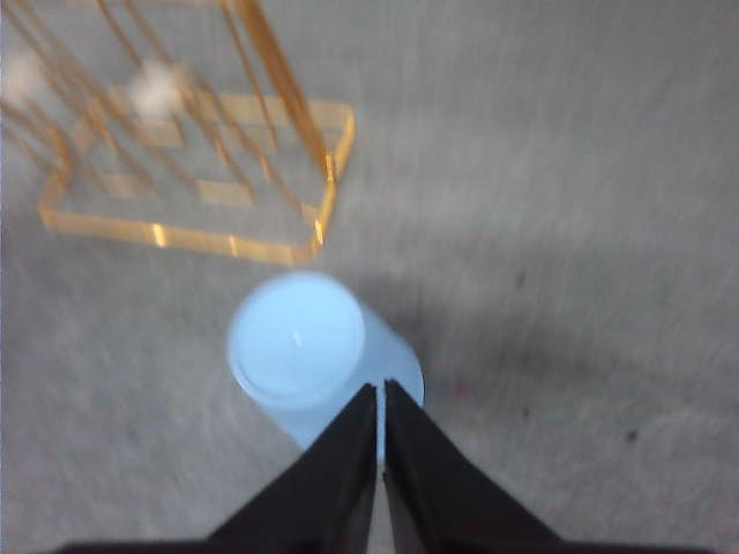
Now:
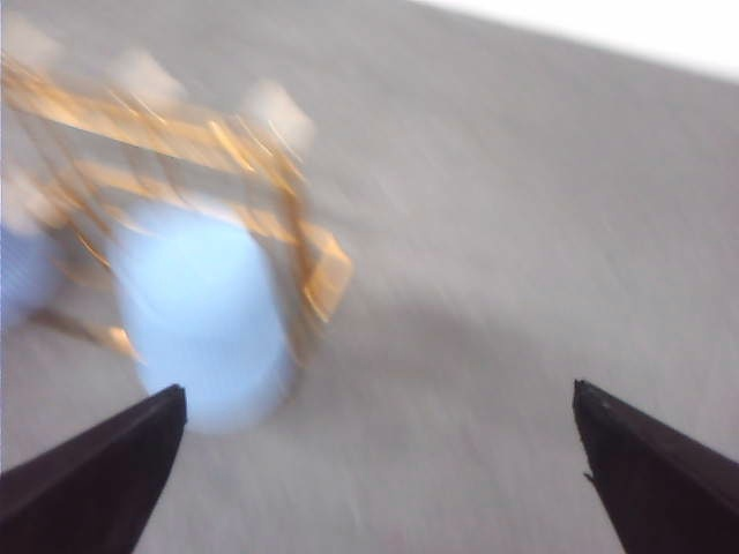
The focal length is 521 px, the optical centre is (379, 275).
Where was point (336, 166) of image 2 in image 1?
[345, 43]
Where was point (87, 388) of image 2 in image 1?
[142, 281]
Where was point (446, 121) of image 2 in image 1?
out of view
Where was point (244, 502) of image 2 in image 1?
hidden
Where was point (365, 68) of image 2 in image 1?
out of view
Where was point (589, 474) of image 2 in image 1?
on the gripper
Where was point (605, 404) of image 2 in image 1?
on the gripper
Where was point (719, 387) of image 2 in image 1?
out of view
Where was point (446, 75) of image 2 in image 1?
out of view
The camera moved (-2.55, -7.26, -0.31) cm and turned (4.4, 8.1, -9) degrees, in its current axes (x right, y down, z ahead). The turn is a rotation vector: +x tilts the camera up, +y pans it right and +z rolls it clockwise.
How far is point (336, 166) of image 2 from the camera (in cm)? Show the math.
Same point in image 1: (345, 43)
Lens distortion: small
Without the rotation = (345, 43) rotated by (-4.4, -8.1, 9) degrees = (306, 78)
Parallax in y = 78 − 166 = -88 px
Pixels from centre = 78 − 275 = -197 px
Depth = (focal length × move down − pixels from centre × move ahead) ÷ parallax = (521 × (-7.26) − (-197) × (-0.31)) ÷ (-88) = (-3782.46 − 61.07) ÷ (-88) = -3843.53 ÷ (-88) = 43.7 cm
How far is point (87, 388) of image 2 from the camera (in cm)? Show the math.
Same point in image 1: (142, 281)
Lens distortion: small
Without the rotation = (142, 281) rotated by (-4.4, -8.1, 9) degrees = (45, 277)
Parallax in y = 277 − 388 = -111 px
Pixels from centre = 277 − 275 = 2 px
Depth = (focal length × move down − pixels from centre × move ahead) ÷ parallax = (521 × (-7.26) − 2 × (-0.31)) ÷ (-111) = (-3782.46 − (-0.62)) ÷ (-111) = -3781.84 ÷ (-111) = 34.1 cm
